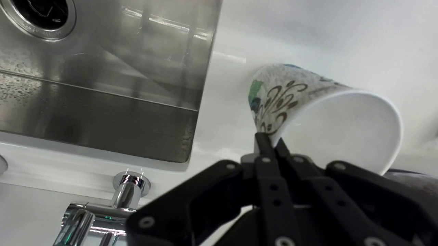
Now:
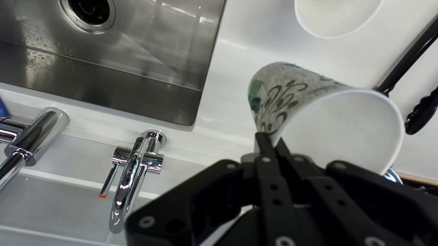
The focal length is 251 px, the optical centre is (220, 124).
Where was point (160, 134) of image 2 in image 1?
[141, 178]
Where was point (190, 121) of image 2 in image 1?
[185, 155]
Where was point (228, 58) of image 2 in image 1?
[238, 59]
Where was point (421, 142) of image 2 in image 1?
out of view
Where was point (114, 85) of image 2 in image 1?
[80, 109]
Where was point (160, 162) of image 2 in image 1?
hidden
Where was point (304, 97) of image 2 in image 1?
moved
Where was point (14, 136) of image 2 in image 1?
out of view
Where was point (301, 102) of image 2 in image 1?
moved
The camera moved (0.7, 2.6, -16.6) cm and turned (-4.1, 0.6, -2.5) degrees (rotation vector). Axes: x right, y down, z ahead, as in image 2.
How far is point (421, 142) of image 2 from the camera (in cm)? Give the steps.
In image 1: out of view, so can't triangulate
Depth ~ 51.2 cm
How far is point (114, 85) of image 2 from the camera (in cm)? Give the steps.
In image 1: (80, 109)
Lens distortion: small
Corrected for the turn = (80, 109) rotated by (4.1, -0.6, 2.5) degrees = (77, 84)
Disparity in x = 77 - 114 = -37 px
Pixels from centre = 77 - 220 = -143 px
Depth = (focal length * move right - pixels from centre * move ahead) / disparity = (251 * 0.7 - (-143) * (-16.6)) / (-37) = (175.7 - 2373.8) / (-37) = -2198.1 / (-37) = 59.4 cm
